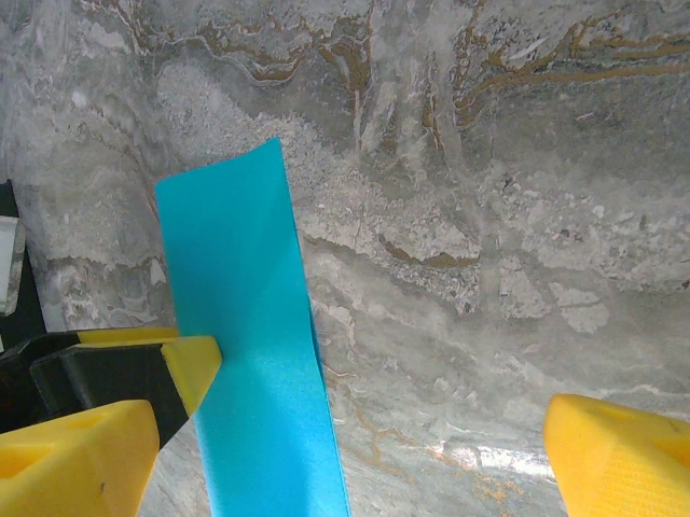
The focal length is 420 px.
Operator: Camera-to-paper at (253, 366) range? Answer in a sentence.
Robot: That's 21.8 cm.
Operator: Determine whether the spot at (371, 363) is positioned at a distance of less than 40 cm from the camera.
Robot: yes
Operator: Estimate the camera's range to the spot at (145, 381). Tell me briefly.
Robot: Estimated at 17.6 cm.
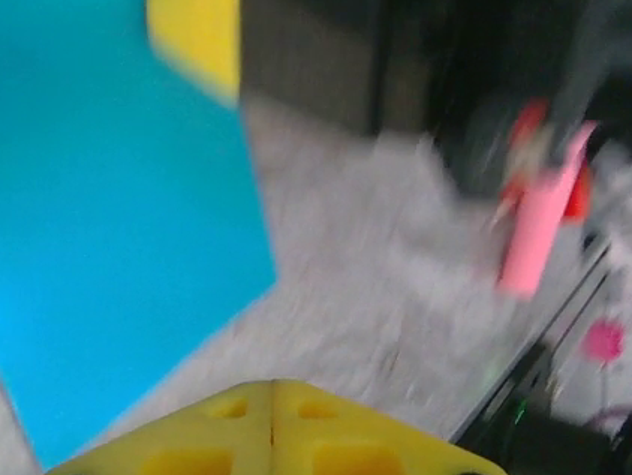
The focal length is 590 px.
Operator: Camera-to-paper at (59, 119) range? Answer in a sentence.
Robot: That's 14.0 cm.
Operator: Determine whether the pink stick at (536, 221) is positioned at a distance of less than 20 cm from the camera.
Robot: no
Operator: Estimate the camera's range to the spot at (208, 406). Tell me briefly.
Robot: Estimated at 8.1 cm.
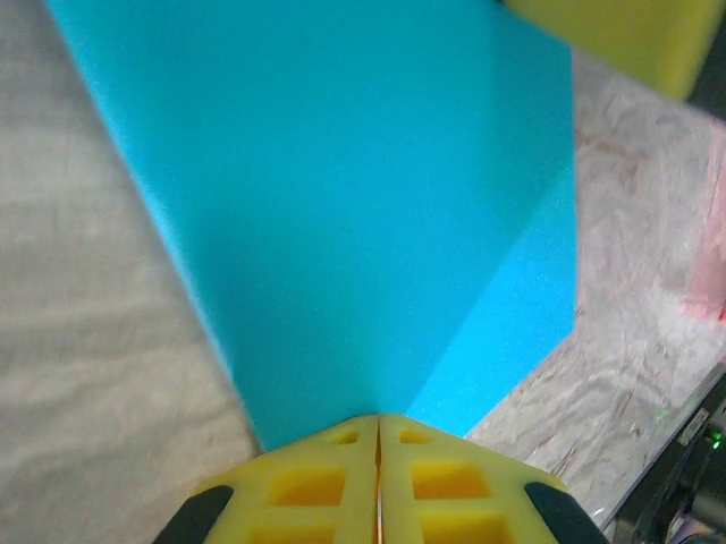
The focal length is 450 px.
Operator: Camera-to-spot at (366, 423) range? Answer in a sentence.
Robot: That's 8.4 cm.
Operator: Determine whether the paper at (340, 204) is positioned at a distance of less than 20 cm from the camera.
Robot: yes
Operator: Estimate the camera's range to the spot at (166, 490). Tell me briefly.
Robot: Estimated at 6.7 cm.
